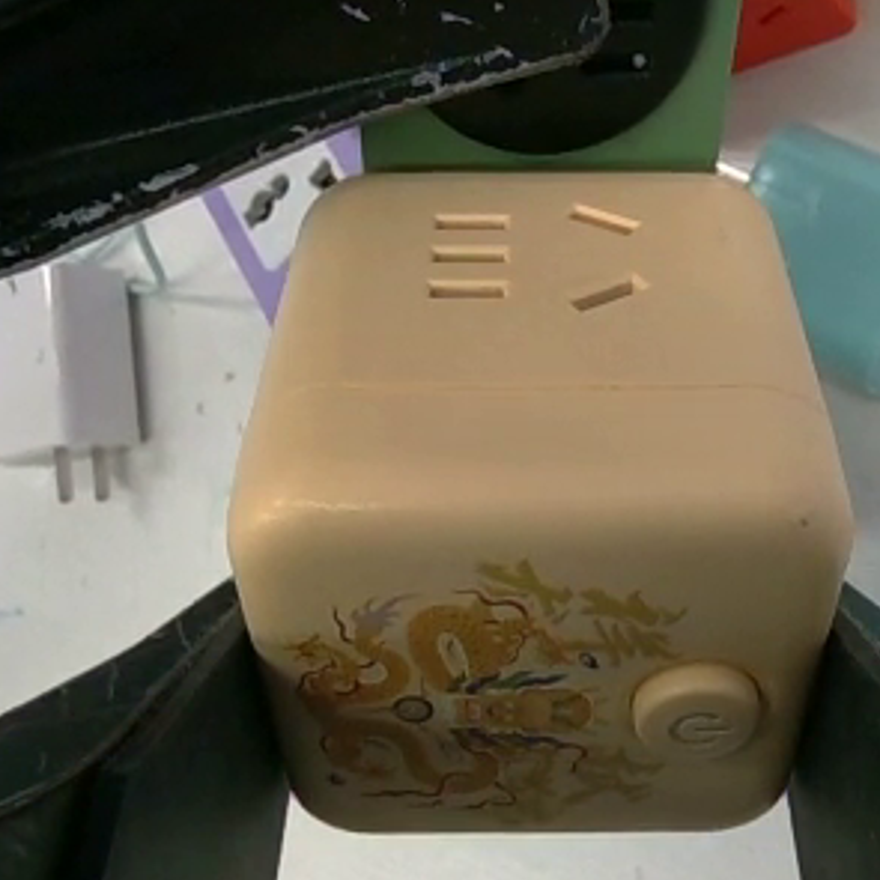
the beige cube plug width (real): 0.05 m
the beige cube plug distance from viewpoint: 0.10 m
